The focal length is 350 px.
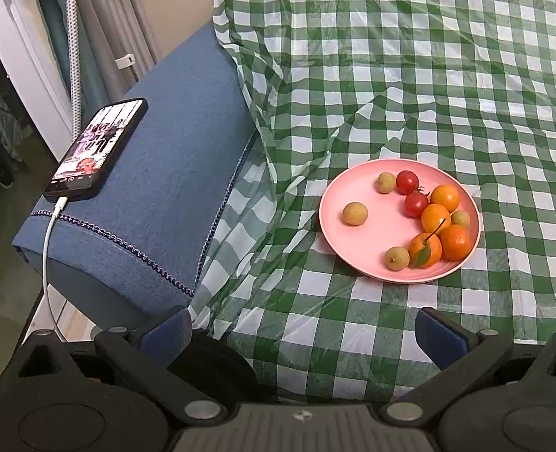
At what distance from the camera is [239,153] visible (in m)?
0.48

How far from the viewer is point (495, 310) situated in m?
0.31

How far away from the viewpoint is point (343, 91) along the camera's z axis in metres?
0.60

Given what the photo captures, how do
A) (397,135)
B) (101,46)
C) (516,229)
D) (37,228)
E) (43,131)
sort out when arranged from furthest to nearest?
(43,131), (101,46), (397,135), (516,229), (37,228)

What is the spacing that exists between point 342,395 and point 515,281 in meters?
0.23

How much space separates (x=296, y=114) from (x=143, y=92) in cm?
26.6

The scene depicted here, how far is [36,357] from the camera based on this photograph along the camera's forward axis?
0.07 metres

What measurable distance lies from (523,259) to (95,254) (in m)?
0.46

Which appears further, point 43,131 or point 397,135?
point 43,131

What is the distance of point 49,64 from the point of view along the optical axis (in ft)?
2.59

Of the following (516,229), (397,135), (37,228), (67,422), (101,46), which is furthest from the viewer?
(101,46)

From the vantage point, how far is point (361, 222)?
0.41m

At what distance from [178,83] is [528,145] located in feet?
1.85

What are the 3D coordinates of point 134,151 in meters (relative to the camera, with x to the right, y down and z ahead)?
(-0.154, -0.078, 0.341)

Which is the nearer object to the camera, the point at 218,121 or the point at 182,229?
the point at 182,229

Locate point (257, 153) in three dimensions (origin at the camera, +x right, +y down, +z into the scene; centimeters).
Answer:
(-3.1, -11.0, 51.4)

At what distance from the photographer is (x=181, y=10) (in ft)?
2.88

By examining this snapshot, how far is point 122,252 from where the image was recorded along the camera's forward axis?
279 mm

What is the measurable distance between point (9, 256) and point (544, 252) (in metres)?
1.46

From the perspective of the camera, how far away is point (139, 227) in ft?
0.98

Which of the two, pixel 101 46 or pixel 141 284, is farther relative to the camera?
pixel 101 46

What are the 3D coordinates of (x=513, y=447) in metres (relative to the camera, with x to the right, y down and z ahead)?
(0.039, 0.038, 0.039)

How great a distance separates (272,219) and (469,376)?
361 mm
